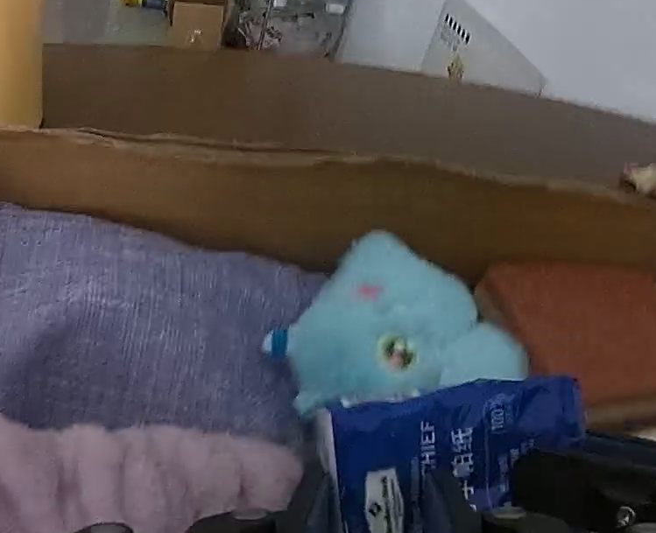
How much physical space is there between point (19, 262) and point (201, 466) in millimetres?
92

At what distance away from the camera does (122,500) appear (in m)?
0.14

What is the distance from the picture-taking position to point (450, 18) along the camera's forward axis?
1.35 meters

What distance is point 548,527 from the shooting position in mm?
90

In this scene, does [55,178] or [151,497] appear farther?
[55,178]

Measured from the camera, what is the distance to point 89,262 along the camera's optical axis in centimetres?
19.3

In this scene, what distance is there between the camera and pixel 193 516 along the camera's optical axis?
13.9 centimetres

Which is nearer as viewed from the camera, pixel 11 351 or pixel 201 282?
pixel 11 351

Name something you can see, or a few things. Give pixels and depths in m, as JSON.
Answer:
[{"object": "purple towel", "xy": [123, 329], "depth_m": 0.178}, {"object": "pink fluffy cloth", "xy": [79, 487], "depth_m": 0.134}, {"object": "blue plush toy", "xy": [385, 338], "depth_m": 0.199}]

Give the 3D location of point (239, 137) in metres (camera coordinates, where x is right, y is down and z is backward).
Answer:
(-0.048, -0.070, -0.348)

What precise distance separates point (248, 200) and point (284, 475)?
0.11 meters

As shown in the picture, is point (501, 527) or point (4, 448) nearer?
point (501, 527)

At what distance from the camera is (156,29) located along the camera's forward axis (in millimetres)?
2269

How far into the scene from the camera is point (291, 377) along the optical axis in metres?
0.20

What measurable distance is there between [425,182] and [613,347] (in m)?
0.10

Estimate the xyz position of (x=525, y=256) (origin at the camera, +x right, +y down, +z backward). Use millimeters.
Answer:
(84, -5, -271)

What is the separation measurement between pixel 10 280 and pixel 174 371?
60mm

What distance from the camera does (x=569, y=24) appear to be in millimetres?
1018
